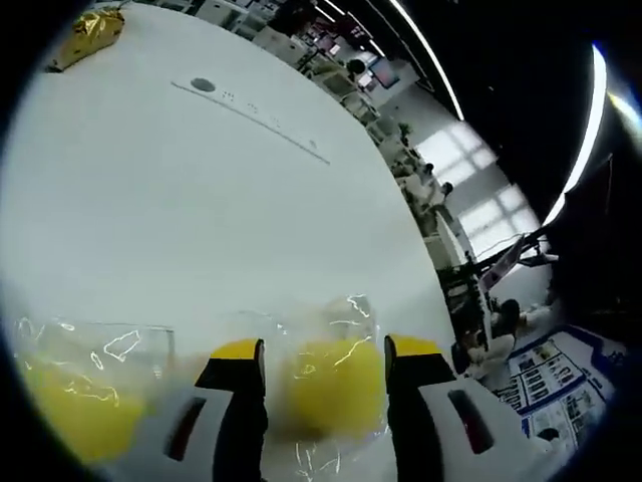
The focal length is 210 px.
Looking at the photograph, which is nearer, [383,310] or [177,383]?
[177,383]

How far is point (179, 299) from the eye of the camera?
102mm

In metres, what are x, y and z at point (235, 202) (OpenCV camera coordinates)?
(-0.078, -0.033, 0.170)

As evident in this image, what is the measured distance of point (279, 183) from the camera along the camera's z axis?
229mm

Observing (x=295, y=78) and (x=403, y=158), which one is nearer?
(x=295, y=78)

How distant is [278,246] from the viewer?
0.186 m

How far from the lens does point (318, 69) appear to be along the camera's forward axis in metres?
2.109

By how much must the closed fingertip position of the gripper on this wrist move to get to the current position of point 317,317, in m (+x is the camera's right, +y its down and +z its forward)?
(-0.004, 0.017, 0.054)

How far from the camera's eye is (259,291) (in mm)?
149

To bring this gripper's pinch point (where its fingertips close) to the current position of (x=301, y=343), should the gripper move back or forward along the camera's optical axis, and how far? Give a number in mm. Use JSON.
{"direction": "forward", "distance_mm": 29}

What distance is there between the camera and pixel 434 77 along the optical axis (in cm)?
371.9

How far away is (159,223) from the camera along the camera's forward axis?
11.1 cm

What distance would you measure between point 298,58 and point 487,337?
134.23 inches

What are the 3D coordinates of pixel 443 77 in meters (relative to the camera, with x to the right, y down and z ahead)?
(2.563, -3.524, 3.028)

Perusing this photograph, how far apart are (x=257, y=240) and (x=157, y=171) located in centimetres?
10.4

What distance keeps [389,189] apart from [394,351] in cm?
59.4

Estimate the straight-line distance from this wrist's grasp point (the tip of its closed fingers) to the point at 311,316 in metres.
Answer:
0.053

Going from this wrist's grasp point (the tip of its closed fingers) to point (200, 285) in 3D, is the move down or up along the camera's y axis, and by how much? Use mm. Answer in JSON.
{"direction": "up", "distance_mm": 22}

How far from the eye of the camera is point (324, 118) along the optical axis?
1.622 feet

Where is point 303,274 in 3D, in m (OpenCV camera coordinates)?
(-0.020, 0.031, 0.192)

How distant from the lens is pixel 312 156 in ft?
1.069

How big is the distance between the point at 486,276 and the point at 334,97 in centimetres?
264.3

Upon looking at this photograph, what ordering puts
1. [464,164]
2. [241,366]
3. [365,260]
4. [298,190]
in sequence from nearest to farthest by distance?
[241,366] → [298,190] → [365,260] → [464,164]

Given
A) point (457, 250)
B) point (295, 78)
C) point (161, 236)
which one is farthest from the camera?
point (457, 250)

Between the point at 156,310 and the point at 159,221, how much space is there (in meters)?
0.060

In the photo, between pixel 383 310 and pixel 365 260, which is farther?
pixel 365 260

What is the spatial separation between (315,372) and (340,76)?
8.878 ft
